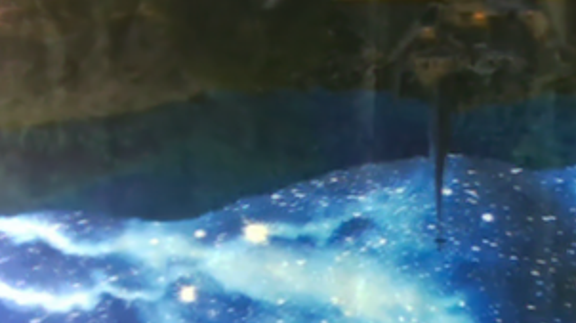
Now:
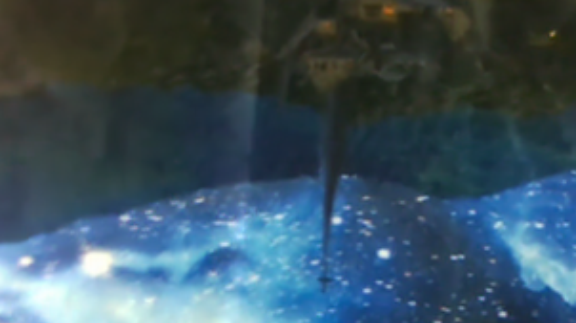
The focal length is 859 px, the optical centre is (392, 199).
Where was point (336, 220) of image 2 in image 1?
[447, 191]
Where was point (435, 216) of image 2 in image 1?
[528, 185]
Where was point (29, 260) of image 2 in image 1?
[202, 233]
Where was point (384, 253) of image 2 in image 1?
[487, 217]
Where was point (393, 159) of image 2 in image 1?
[491, 139]
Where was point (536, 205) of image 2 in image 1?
out of view
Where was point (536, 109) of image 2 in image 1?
out of view
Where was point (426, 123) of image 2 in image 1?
[517, 108]
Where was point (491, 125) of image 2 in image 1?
[571, 107]
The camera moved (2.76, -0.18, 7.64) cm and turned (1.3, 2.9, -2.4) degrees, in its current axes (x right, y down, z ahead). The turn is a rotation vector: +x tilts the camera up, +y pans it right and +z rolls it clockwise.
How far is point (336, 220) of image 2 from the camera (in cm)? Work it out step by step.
Match in image 1: (447, 191)
Lens distortion: small
With the camera's turn undone = (447, 191) rotated by (-1.3, -2.9, 2.4) degrees = (403, 212)
Parallax in x = 403 - 336 = 67 px
Pixels from centre = 403 - 392 = 11 px
Depth = (focal length × move right - pixels from centre × move ahead) / parallax = (859 × 2.76 - 11 × 7.64) / 67 = (2370.84 - 84.04) / 67 = 2286.8 / 67 = 34.1 cm
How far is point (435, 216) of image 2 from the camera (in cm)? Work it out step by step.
Match in image 1: (528, 185)
Lens distortion: small
With the camera's turn undone = (528, 185) rotated by (-1.3, -2.9, 2.4) degrees = (484, 209)
Parallax in x = 484 - 435 = 49 px
Pixels from centre = 484 - 392 = 92 px
Depth = (focal length × move right - pixels from centre × move ahead) / parallax = (859 × 2.76 - 92 × 7.64) / 49 = (2370.84 - 702.88) / 49 = 1667.96 / 49 = 34.0 cm
